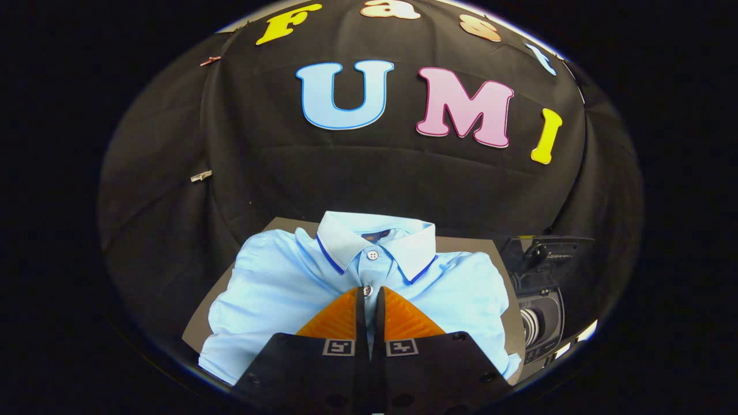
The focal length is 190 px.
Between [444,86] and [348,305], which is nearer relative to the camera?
[348,305]

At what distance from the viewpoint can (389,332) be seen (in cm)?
8.0

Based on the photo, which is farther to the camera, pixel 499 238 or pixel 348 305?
pixel 499 238

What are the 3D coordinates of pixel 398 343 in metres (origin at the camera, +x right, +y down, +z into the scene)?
(0.011, 0.064, 0.063)

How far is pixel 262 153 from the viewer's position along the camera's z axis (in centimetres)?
64.2

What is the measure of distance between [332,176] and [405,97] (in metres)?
0.427

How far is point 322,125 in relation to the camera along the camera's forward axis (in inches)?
22.57

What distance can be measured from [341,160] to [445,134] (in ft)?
1.292

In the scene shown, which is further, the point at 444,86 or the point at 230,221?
the point at 230,221

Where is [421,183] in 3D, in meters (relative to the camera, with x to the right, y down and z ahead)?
(0.182, -0.138, 0.696)

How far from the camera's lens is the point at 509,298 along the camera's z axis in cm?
17.4

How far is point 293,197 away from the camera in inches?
30.40

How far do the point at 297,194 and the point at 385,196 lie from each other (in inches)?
14.64

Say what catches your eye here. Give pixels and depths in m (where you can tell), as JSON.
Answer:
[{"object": "dark machine", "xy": [541, 311]}, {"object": "light blue shirt", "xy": [277, 289], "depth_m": 0.149}, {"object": "grey board", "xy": [460, 244], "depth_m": 0.274}]

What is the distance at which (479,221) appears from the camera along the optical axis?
77.9 cm

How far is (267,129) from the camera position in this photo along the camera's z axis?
22.66 inches

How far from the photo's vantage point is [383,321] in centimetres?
9.0

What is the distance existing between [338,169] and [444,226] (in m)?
0.537
